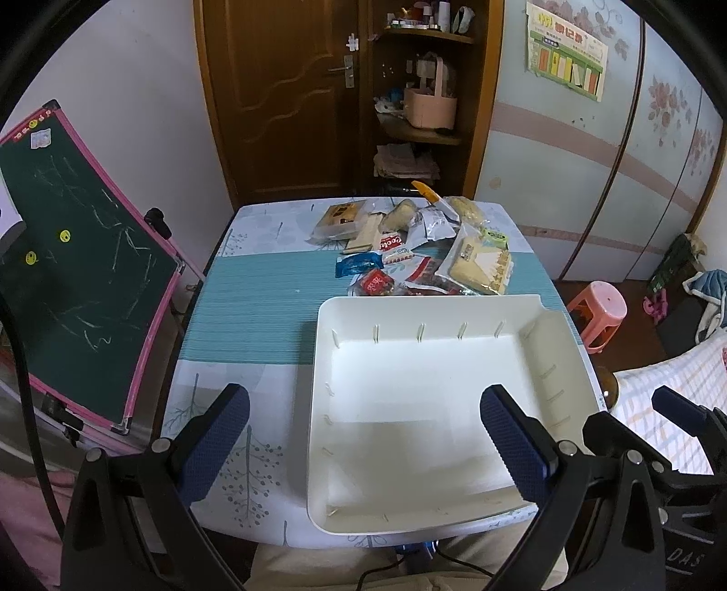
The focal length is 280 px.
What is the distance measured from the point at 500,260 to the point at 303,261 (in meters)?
0.338

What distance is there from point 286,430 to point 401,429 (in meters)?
0.136

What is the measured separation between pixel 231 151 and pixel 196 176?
1.060 ft

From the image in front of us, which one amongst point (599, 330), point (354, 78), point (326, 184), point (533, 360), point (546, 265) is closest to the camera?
point (533, 360)

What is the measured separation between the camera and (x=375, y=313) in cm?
33.6

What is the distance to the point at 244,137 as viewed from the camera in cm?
128.1

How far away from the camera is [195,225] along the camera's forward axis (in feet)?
3.977

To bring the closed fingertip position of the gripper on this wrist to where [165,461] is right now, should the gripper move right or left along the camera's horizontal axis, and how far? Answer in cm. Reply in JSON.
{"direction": "left", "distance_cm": 5.6}

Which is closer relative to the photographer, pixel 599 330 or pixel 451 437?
pixel 451 437

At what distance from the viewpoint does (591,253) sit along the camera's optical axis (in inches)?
46.48

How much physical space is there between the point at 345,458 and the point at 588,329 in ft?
4.006

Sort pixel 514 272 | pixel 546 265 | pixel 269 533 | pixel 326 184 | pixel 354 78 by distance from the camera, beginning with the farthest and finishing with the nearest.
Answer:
pixel 326 184
pixel 546 265
pixel 354 78
pixel 514 272
pixel 269 533

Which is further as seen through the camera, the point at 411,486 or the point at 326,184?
the point at 326,184

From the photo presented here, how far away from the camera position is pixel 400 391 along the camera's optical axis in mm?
332

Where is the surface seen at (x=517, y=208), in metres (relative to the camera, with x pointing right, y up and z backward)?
(0.671, 0.426, -1.015)

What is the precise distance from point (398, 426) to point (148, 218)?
75.8 centimetres

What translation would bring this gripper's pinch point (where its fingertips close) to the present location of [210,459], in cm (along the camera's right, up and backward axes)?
(-4.9, -1.5, 5.9)

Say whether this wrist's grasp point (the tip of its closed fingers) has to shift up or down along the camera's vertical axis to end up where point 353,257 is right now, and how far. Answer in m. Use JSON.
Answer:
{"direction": "up", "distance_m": 0.118}

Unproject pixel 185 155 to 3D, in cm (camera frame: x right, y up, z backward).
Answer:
(-85.5, 74.0, -100.6)

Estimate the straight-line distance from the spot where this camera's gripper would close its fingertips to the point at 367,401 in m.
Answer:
0.209

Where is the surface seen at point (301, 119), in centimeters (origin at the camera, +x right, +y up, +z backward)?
(-32.7, 101.7, -123.9)

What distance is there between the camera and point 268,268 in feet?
1.546

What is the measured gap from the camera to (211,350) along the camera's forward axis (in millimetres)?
368

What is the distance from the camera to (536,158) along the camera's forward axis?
81.6 cm

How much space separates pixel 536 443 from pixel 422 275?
40.4cm

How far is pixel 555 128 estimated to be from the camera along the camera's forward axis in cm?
69.9

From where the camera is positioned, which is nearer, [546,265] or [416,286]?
[416,286]
